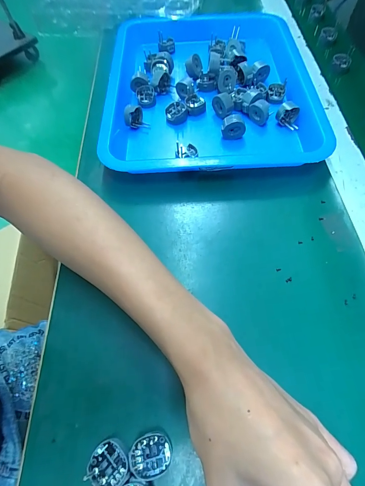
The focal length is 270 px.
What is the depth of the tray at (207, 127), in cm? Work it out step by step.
Opposite edges: (96, 146), (334, 134)
Actual size: about 33.5 cm
Apparent size = sqrt((334 - 96)^2 + (146 - 134)^2) = 238 px
Distance = focal length * actual size / apparent size = 270 * 33.5 / 238 = 38.0 cm
